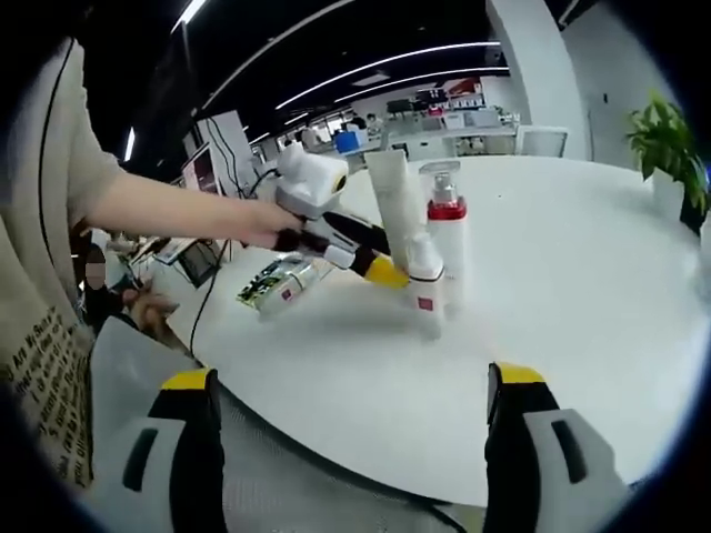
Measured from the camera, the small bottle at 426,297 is 21 cm away.
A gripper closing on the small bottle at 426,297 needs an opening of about 3 cm.
